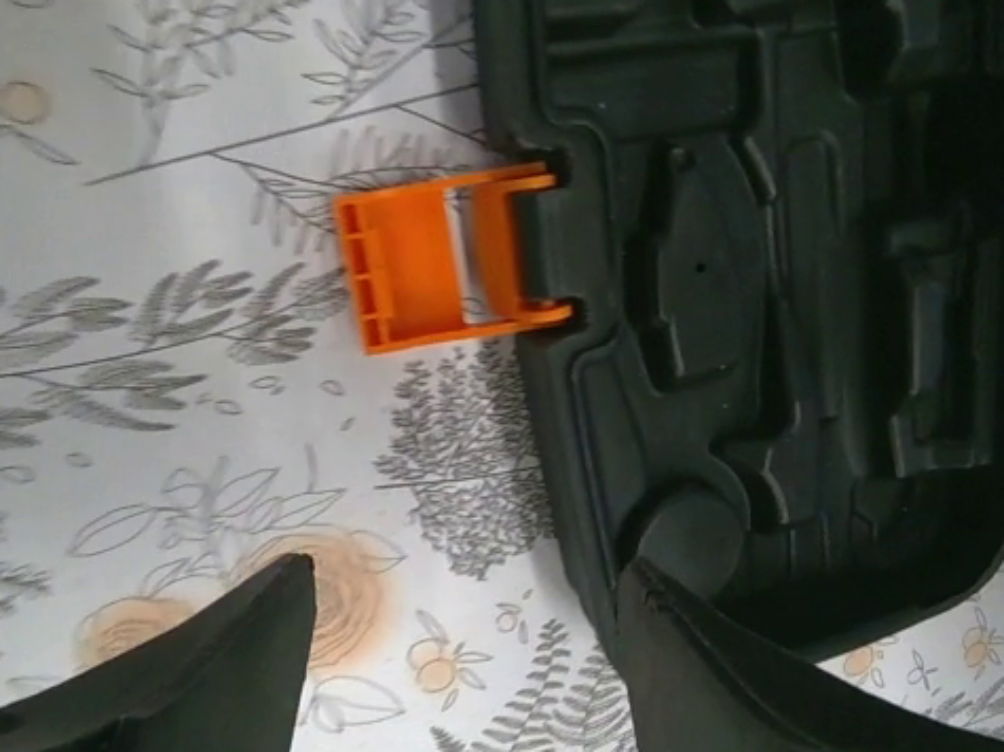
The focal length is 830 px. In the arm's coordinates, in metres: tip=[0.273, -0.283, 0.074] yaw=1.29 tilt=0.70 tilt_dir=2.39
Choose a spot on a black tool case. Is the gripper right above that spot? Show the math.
Black tool case: at (846, 224)
Going straight down, the gripper lands at: (373, 479)
Offset right in the image ≈ 0.127 m
Offset up in the image ≈ 0.064 m
Image right, in the arm's axes = (cos(yaw), sin(yaw)) = (cos(1.29), sin(1.29)) = (0.277, 0.961)
Image up, in the arm's axes = (-sin(yaw), cos(yaw)) = (-0.961, 0.277)
Move = offset right · image right + offset up · image up = 0.127 · (0.277, 0.961) + 0.064 · (-0.961, 0.277) = (-0.026, 0.140) m
New position = tip + move = (0.273, -0.283) + (-0.026, 0.140) = (0.247, -0.143) m
Length of the move = √((-0.026)² + 0.140²) = 0.142 m
Lined up (within 0.02 m)? 0.142 ≥ 0.02, so no
